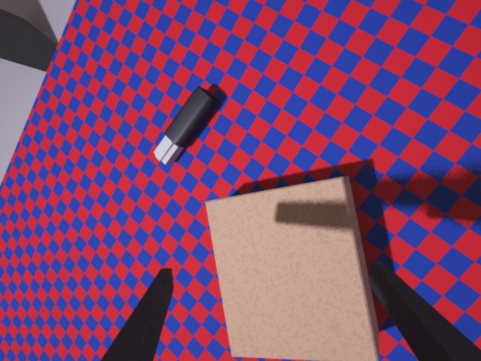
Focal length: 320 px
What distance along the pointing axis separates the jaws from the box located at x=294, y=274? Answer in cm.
Only counting the approach direction, the box located at x=294, y=274 is forward of the fingertip plane by 3.4 centimeters.
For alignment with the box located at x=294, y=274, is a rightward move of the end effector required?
yes
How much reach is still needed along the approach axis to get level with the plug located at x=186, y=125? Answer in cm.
The remaining forward travel before the fingers are even with the plug located at x=186, y=125 is 9.4 centimeters.
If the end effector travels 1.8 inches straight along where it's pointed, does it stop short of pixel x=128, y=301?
yes
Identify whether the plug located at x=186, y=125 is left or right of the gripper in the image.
To grasp the plug located at x=186, y=125, the jaws have to slide left.
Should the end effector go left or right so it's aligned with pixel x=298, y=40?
With the gripper as reference, pixel x=298, y=40 sits to the right.
